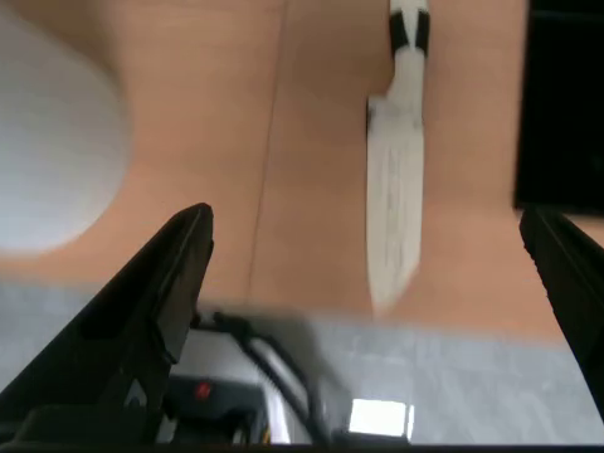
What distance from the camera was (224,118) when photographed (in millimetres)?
347

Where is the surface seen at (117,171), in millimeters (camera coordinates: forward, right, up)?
(341, -147, 44)

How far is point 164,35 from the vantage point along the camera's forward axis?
36.3 centimetres

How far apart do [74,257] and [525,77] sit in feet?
1.300

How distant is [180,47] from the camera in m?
0.359

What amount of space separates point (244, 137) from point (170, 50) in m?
0.103

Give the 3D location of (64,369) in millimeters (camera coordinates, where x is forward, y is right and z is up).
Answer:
(81, -44, -27)

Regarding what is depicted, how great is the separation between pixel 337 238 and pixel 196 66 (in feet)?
0.626

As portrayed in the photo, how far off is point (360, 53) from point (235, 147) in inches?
5.17

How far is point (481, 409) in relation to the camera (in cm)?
101.7

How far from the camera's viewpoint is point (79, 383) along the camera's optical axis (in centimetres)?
7.6

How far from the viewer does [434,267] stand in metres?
0.309

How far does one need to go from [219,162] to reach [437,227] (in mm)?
184

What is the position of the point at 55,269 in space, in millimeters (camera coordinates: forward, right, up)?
(348, -198, -35)

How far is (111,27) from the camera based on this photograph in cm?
37.0

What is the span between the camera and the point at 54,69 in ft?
0.912

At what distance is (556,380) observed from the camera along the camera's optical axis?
0.987 meters

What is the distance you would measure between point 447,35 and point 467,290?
211mm
